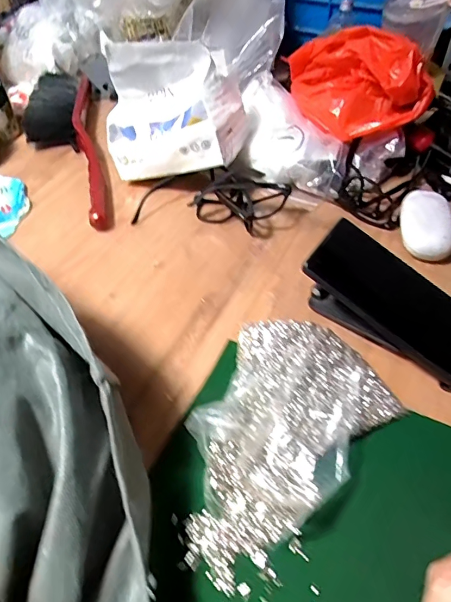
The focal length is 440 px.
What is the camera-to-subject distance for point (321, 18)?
0.806m

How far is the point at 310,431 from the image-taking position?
1.129 feet

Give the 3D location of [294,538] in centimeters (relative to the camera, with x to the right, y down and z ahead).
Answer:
(4.9, 16.9, 31.1)

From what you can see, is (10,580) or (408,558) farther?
(408,558)

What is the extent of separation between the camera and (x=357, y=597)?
0.289m

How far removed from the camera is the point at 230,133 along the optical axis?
1.720 feet

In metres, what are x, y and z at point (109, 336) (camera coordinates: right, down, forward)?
(-0.115, 0.035, 0.433)

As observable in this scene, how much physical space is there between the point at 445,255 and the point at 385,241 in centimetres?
7.3

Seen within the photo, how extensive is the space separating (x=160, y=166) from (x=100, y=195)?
0.083 meters

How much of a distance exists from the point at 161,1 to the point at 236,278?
0.415 metres

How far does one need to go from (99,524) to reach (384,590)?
0.639 ft

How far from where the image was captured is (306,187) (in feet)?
1.823

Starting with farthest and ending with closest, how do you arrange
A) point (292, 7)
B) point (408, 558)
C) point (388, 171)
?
point (292, 7) → point (388, 171) → point (408, 558)

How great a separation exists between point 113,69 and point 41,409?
38.2 cm

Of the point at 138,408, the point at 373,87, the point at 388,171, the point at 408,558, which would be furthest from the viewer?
the point at 388,171

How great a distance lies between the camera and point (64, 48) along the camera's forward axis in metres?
0.772

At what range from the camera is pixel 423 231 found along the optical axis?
471 millimetres

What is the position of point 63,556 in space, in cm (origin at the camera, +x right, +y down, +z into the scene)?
(-9.7, 15.3, 26.1)

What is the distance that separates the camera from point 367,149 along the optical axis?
0.555 m

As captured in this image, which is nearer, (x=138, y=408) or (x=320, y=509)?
(x=320, y=509)

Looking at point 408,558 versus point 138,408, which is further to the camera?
point 138,408

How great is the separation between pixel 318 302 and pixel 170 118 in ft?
0.931

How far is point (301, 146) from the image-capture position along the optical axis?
1.743 feet
